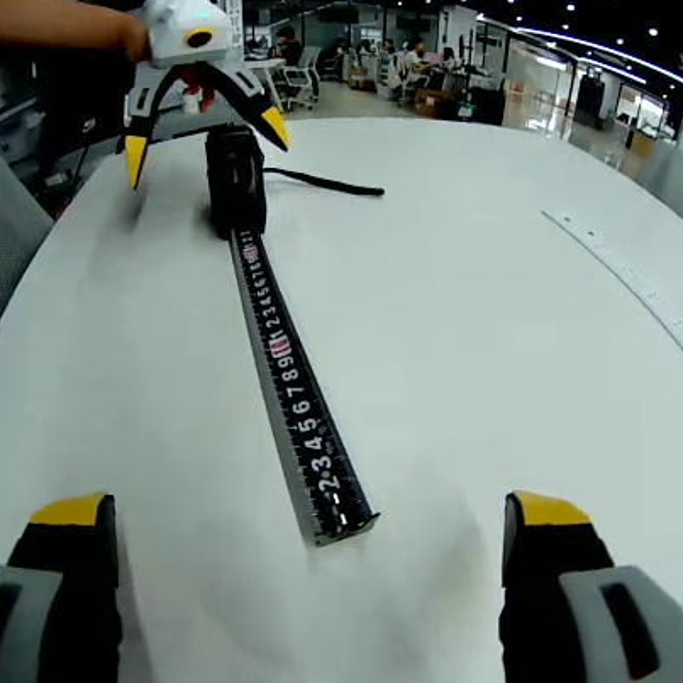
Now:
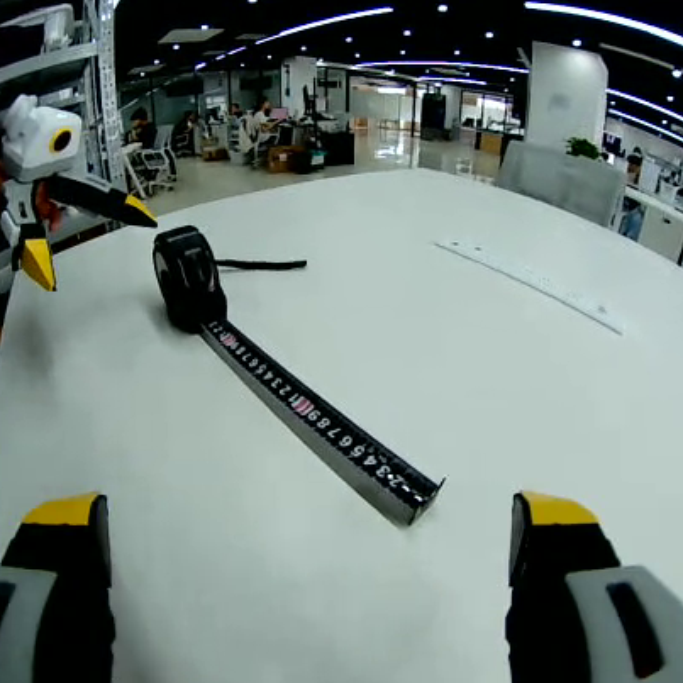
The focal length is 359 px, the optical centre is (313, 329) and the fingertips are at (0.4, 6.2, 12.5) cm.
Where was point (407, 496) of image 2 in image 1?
[329, 513]
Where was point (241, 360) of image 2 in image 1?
[250, 277]
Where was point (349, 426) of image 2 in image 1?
[314, 389]
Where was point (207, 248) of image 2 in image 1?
[254, 145]
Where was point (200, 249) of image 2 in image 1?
[244, 151]
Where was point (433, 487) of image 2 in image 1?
[366, 515]
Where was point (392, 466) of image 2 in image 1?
[334, 463]
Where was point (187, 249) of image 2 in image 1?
[232, 149]
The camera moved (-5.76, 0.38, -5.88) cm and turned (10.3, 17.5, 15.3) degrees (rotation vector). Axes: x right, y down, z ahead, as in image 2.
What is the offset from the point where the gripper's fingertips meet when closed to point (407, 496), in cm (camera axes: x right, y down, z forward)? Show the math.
Match in image 1: (329, 513)
Lens distortion: significant, but it mostly cancels in the depth
Without the rotation = (329, 513) rotated by (-10.3, -17.5, -15.3) degrees = (279, 609)
Disparity in x = 279 - 407 = -128 px
Pixels from centre = 279 - 313 = -34 px
Depth = (focal length * move right - pixels from centre * move ahead) / disparity = (359 * (-5.76) - (-34) * (-5.88)) / (-128) = (-2067.84 - 199.92) / (-128) = -2267.76 / (-128) = 17.7 cm
Right of the camera ≈ 5.2 cm
Down from the camera ≈ 9.1 cm
From the fingertips = (right, down, depth) - fingertips = (5.2, 9.1, 17.7) - (0.4, 6.2, 12.5) = (4.8, 2.9, 5.2) cm
Between the fingers? no
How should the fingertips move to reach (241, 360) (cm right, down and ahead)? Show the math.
Match in image 1: (250, 277)
Lens distortion: small
Without the rotation = (250, 277) rotated by (-10.3, -17.5, -15.3) degrees = (124, 376)
Disparity in x = 124 - 241 = -117 px
Pixels from centre = 124 - 313 = -189 px
Depth = (focal length * move right - pixels from centre * move ahead) / disparity = (359 * (-5.76) - (-189) * (-5.88)) / (-117) = (-2067.84 - 1111.32) / (-117) = -3179.16 / (-117) = 27.2 cm
Right of the camera = (x - centre x) * depth / focal length = (241 - 313) * 27.2 / 359 = -5.5 cm
Down from the camera = (y - centre y) * depth / focal length = (360 - 329) * 27.2 / 359 = 2.3 cm
From the fingertips = (right, down, depth) - fingertips = (-5.5, 2.3, 27.2) - (0.4, 6.2, 12.5) = (-5.9, -3.9, 14.7) cm
Between the fingers? no
